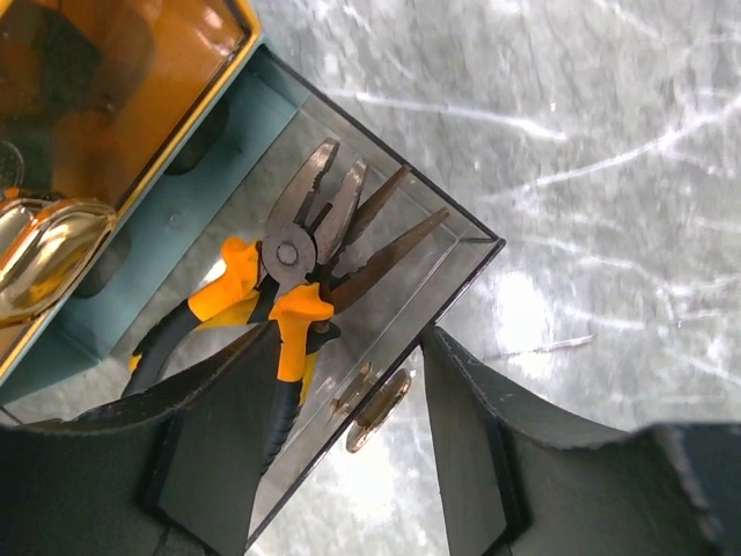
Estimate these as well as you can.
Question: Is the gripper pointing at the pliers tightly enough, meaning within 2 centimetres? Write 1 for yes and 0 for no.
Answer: 0

